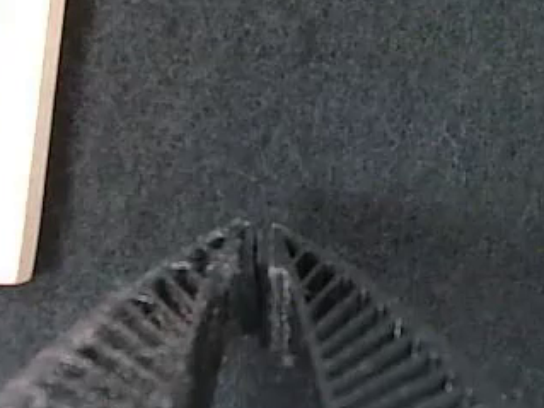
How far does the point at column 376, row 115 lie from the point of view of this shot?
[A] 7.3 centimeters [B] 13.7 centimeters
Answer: B
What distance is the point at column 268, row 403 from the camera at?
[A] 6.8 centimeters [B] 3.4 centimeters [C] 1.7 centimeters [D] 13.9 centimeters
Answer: D
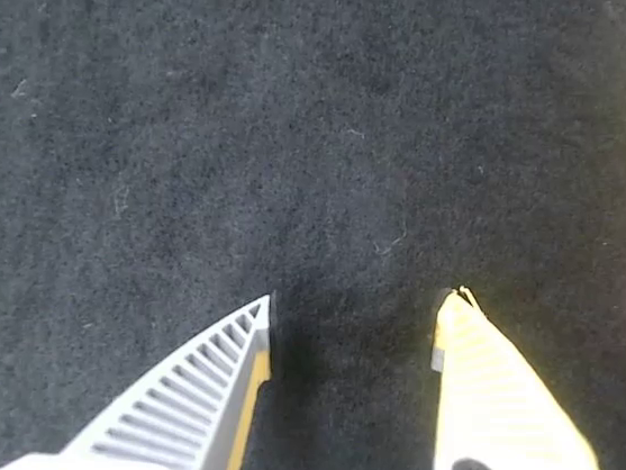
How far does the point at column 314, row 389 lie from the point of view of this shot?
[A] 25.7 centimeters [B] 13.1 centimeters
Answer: B
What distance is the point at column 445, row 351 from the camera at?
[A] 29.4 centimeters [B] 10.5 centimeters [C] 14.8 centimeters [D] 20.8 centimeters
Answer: B
